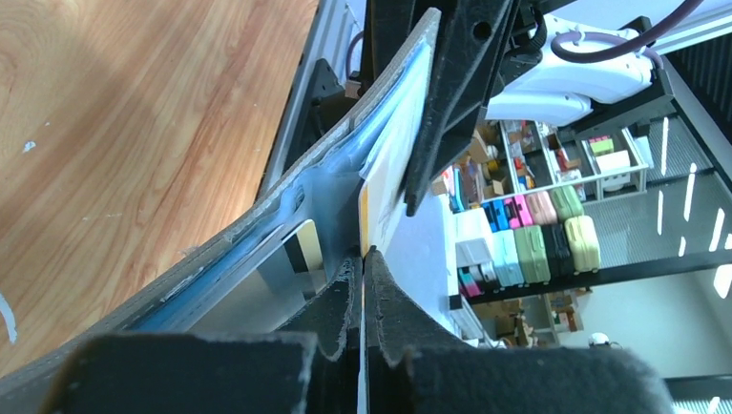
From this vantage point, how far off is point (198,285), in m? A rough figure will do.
0.10 m
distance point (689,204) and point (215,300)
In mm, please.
5031 mm
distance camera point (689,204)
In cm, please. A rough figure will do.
398 cm
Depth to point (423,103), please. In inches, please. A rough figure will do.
6 in
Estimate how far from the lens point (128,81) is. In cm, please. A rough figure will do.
25 cm
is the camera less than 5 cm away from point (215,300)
no
